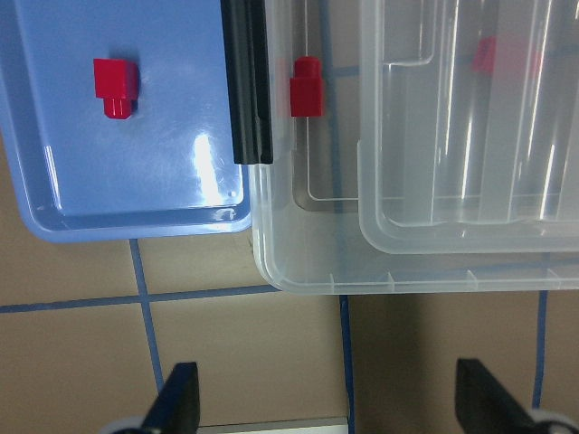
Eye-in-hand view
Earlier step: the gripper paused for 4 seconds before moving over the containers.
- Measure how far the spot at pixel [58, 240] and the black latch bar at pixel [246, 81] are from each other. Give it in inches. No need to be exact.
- 12 in
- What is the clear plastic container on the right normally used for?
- It is normally used for storing and organising things.
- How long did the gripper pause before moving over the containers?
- It paused for 4 seconds.
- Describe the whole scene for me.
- A shallow blue tray and a clear plastic container sit side by side on a tan surface crossed by dark blue lines. Small red pieces can be seen in the tray and in or through the clear plastic. Dark gripper fingers show at the bottom of the view.
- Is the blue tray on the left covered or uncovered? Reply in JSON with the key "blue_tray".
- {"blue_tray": "uncovered"}
